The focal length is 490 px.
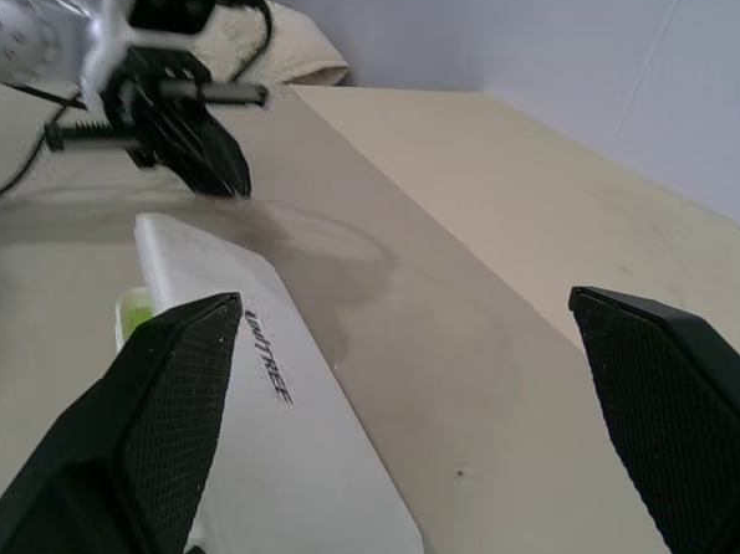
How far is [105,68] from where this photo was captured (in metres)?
0.253

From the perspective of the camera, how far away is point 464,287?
13.71 inches

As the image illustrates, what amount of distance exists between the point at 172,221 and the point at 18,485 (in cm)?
21.7

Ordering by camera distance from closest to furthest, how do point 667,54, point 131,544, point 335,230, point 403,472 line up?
point 131,544, point 403,472, point 335,230, point 667,54

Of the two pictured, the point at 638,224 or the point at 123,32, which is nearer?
the point at 123,32

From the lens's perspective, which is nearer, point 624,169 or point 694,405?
point 694,405

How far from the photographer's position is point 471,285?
35.2 centimetres

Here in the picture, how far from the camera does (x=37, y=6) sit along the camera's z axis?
266mm

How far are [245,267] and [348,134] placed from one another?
341 mm

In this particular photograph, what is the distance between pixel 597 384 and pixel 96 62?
28.0 cm

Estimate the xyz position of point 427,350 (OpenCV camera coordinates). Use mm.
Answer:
(33, 43, 286)

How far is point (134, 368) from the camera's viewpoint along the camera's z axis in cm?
6.7

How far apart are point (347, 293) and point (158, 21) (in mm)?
183

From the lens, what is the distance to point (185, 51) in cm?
26.2

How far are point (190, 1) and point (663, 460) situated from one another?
0.867 ft

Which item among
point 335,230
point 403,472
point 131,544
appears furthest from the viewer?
point 335,230

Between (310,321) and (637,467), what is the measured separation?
8.93 inches

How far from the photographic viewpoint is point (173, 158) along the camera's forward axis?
245mm

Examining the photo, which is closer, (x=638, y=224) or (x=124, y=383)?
(x=124, y=383)

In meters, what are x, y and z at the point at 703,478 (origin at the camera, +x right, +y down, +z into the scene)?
(0.044, 0.027, 0.064)

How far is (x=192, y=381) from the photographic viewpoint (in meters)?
0.076

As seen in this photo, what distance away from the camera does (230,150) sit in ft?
0.780

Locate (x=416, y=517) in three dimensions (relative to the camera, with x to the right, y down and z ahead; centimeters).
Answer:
(1.9, 9.9, 20.0)
